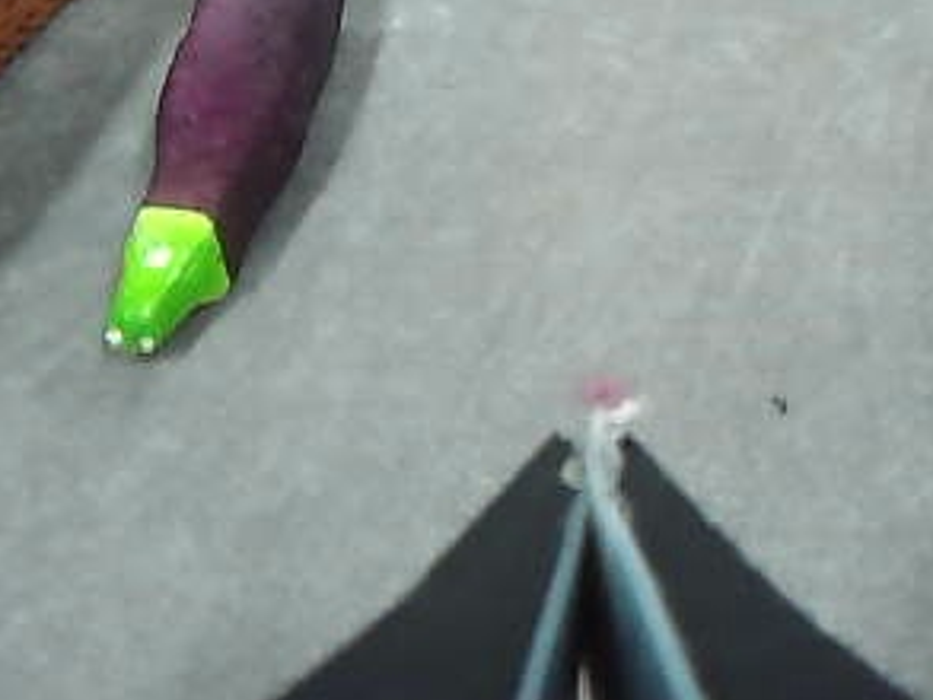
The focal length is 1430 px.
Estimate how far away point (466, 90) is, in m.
0.39
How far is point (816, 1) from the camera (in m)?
0.42
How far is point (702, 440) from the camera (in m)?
0.29
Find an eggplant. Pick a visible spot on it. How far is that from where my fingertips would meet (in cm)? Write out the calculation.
Where the fingertips would meet: at (606, 463), depth ≈ 13.4 cm
Eggplant: at (246, 77), depth ≈ 35.3 cm
Forward = object depth - fingertip depth = 35.3 - 13.4 = 21.9 cm
Right of the fingertips ≈ -8.9 cm
Down from the fingertips ≈ -5.3 cm
Total distance = √(forward² + right² + down²) = √(21.9² + (-8.9)² + (-5.3)²) = 24.2 cm
